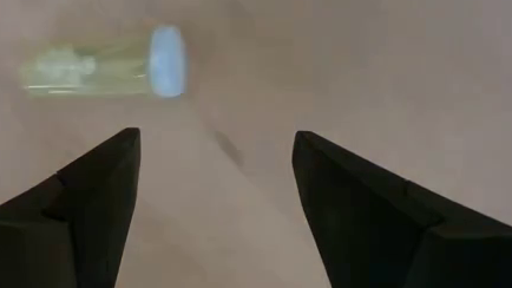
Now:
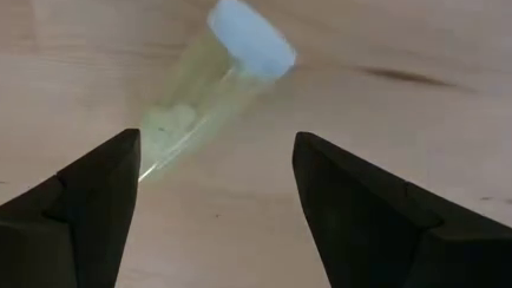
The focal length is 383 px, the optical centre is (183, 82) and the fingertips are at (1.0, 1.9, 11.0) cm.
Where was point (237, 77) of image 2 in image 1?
[142, 78]
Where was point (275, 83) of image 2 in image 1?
[161, 98]
